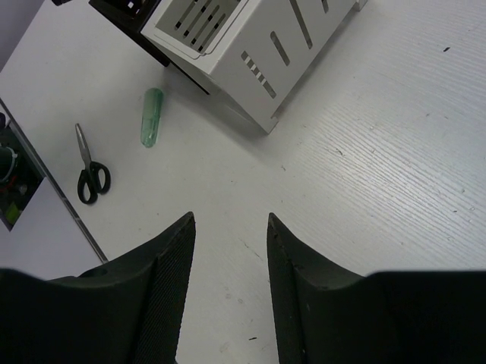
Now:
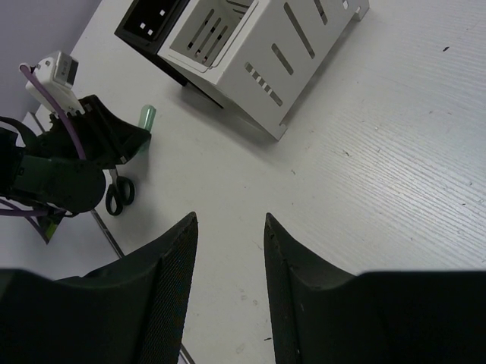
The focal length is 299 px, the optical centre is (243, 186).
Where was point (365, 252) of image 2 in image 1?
[355, 254]
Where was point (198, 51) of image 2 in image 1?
[186, 33]
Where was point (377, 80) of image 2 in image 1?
[375, 77]
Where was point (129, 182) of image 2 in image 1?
[104, 169]
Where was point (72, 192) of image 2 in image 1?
moved
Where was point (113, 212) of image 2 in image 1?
[86, 200]
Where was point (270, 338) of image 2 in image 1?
[255, 338]
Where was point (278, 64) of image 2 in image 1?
[275, 53]
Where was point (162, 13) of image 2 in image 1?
out of view
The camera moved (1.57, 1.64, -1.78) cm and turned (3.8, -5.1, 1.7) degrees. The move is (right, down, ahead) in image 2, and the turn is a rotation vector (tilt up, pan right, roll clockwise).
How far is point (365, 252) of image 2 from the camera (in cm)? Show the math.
In image 1: (355, 254)
Lens distortion: small
Corrected for the turn = (355, 254) rotated by (-3.8, 5.1, -1.7) degrees = (391, 274)
Shift in x = 391 - 365 = 26 px
Pixels from centre = 391 - 243 = 148 px
Depth = (focal length * move right - pixels from centre * move ahead) / shift = (299 * 1.57 - 148 * (-1.78)) / 26 = (469.43 - (-263.44)) / 26 = 732.87 / 26 = 28.2 cm
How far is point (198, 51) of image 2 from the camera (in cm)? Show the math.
In image 1: (186, 33)
Lens distortion: small
Corrected for the turn = (186, 33) rotated by (-3.8, 5.1, -1.7) degrees = (210, 60)
Shift in x = 210 - 198 = 12 px
Pixels from centre = 210 - 243 = -33 px
Depth = (focal length * move right - pixels from centre * move ahead) / shift = (299 * 1.57 - (-33) * (-1.78)) / 12 = (469.43 - 58.74) / 12 = 410.69 / 12 = 34.2 cm
